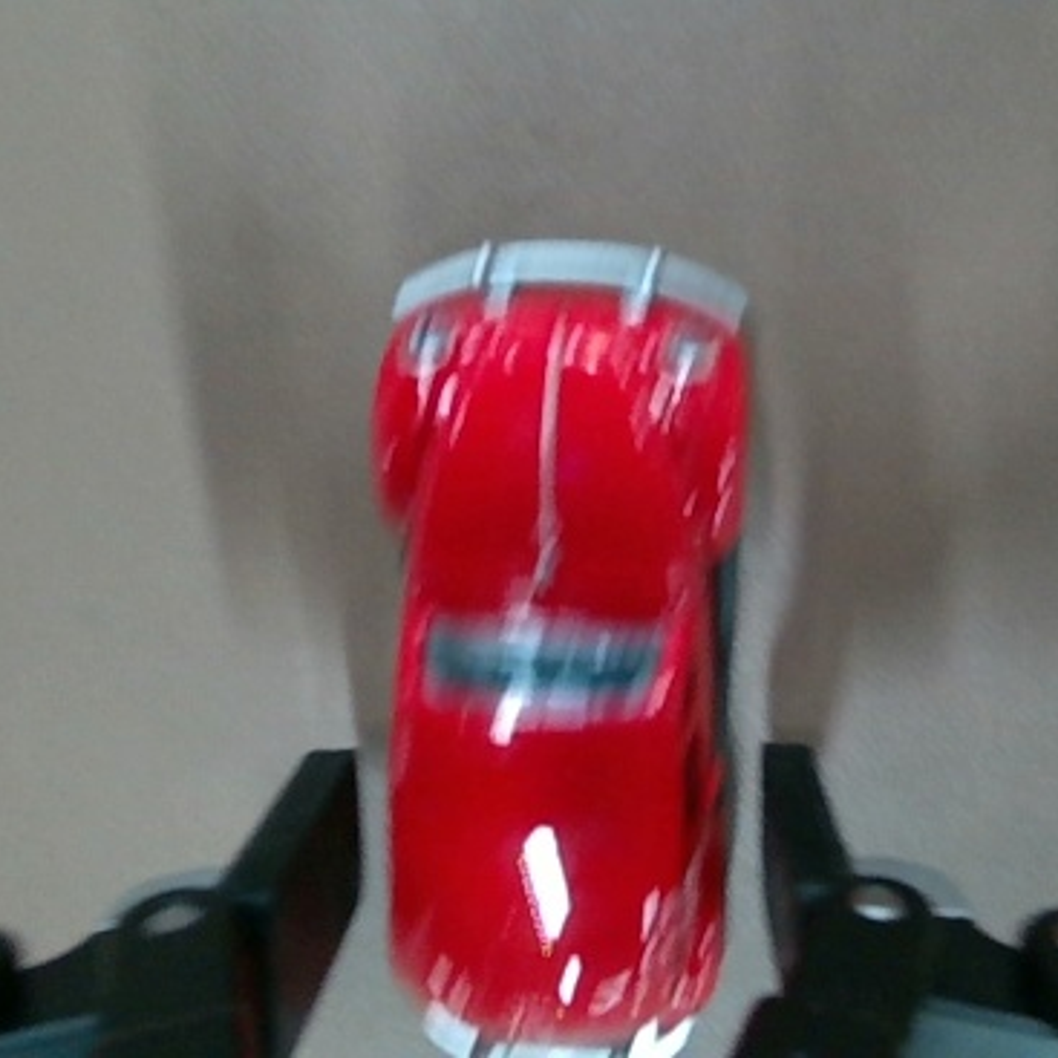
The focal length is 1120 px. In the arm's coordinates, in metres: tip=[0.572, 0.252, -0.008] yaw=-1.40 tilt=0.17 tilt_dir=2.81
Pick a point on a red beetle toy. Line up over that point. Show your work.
Red beetle toy: at (557, 684)
Where the gripper would land: (561, 801)
Gap right in the image ~ 0.005 m
Gap up in the image ~ 0.038 m
Image right, in the arm's axes = (cos(yaw), sin(yaw)) = (cos(-1.40), sin(-1.40)) = (0.170, -0.985)
Image up, in the arm's axes = (-sin(yaw), cos(yaw)) = (0.985, 0.170)
Move = gap right * image right + gap up * image up = 0.005 * (0.170, -0.985) + 0.038 * (0.985, 0.170) = (0.038, 0.002) m
Target = tip + move = (0.572, 0.252) + (0.038, 0.002) = (0.610, 0.254) m
Length of the move = sqrt(0.038**2 + 0.002**2) = 0.038 m
Lined up to begin with (within 0.02 m)? 0.038 >= 0.02, so no
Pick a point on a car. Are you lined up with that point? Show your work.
Car: at (557, 944)
Where the gripper would land: (561, 801)
Gap right in the image ~ 0.006 m
Gap up in the image ~ 0.009 m (measured in the arm's xy plane; from this camera angle, the point appears below the landing spot)
Image right, in the arm's axes = (cos(yaw), sin(yaw)) = (cos(-1.40), sin(-1.40)) = (0.170, -0.985)
Image up, in the arm's axes = (-sin(yaw), cos(yaw)) = (0.985, 0.170)
Move = gap right * image right + gap up * image up = 0.006 * (0.170, -0.985) + 0.009 * (0.985, 0.170) = (0.010, -0.004) m
Target = tip + move = (0.572, 0.252) + (0.010, -0.004) = (0.582, 0.248) m
Length of the move = sqrt(0.010**2 + (-0.004)**2) = 0.011 m
Lined up (within 0.02 m)? 0.011 < 0.02, so yes
